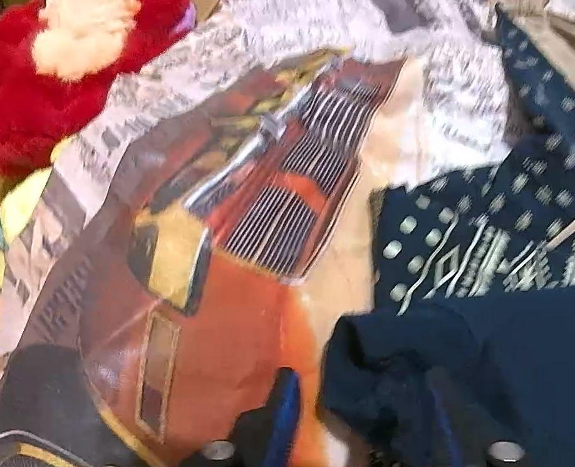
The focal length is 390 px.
[request] Say the depth of the spot at pixel (310, 427).
[reply] 6.5 inches.
[request] How far away from the viewer does the spot at pixel (458, 124) sit?
[reply] 10.8 inches.
[request] Looking from the camera, how much further away is the spot at pixel (505, 119) than the spot at pixel (119, 370)?
[reply] 5.0 inches.
